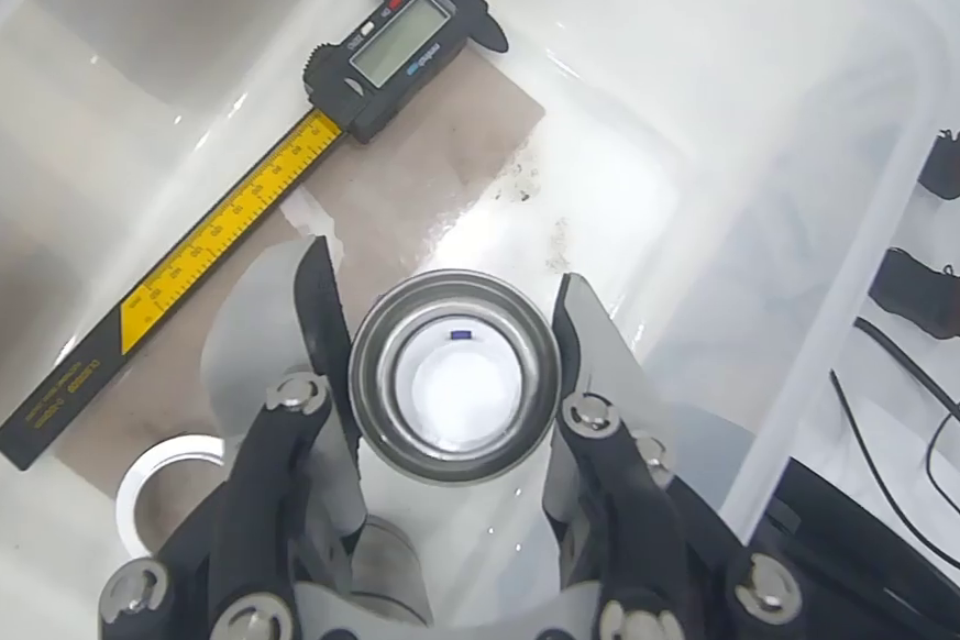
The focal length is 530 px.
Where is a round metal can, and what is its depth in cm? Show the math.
Pixel: (454, 362)
Endpoints: (350, 376), (559, 376)
Apparent size = 559 − 350 = 209 px
True size ≈ 4.3 cm
Distance = focal length × true size ÷ apparent size = 530 × 4.3 ÷ 209 = 10.9 cm
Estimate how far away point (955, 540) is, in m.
0.607
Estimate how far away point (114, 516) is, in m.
0.181
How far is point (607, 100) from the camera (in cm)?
22.3
